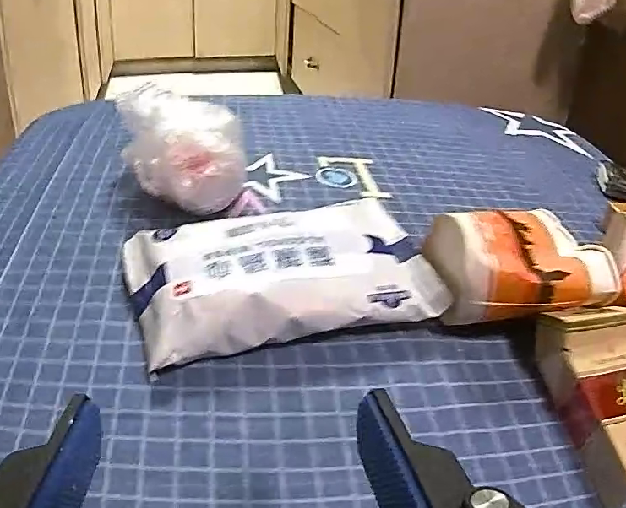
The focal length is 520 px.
The z-distance from the camera to pixel (364, 504) is 17 cm.
The z-distance from the camera to pixel (207, 126) is 31 cm.
The z-distance from the camera to pixel (248, 86) is 224 cm.
The z-distance from the camera to pixel (9, 495) is 7 cm.
